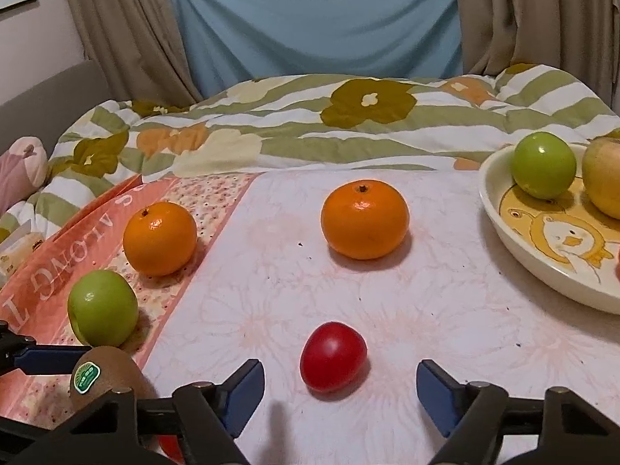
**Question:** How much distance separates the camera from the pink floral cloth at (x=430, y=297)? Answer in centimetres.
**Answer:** ~21.7 cm

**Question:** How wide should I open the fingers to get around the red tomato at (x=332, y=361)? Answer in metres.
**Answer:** ~0.032 m

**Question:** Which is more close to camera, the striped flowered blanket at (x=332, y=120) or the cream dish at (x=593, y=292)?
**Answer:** the cream dish

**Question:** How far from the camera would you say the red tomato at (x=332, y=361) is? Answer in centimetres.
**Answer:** ~17.2 cm

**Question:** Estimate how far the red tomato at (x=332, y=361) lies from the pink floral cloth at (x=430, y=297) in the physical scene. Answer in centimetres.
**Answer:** ~7.9 cm

